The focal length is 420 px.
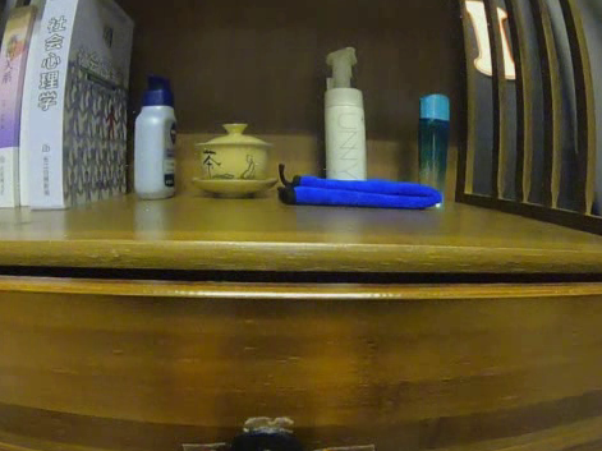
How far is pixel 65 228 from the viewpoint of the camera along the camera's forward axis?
202 millimetres

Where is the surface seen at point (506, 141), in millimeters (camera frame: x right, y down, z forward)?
(230, -115, 423)

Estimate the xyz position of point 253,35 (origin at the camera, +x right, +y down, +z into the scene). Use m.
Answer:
(-0.054, -0.281, 0.481)

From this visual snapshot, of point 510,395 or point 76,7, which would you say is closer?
point 510,395

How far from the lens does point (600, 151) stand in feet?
0.962

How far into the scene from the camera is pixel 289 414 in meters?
0.136

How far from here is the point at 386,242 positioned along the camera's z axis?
0.188m

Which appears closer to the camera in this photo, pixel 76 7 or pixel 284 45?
pixel 76 7

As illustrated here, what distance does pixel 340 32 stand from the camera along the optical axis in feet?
1.613

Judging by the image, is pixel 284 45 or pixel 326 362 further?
pixel 284 45

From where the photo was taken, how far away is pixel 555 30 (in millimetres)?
304

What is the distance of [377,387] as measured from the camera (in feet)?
0.461

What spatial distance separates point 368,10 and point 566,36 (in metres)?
0.279

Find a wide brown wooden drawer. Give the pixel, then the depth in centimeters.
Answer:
(256,366), 13.4 centimeters

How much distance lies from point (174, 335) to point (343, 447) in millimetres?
84

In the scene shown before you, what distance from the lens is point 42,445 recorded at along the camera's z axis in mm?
125

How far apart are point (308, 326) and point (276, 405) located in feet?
0.120

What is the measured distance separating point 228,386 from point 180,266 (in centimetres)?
5.9
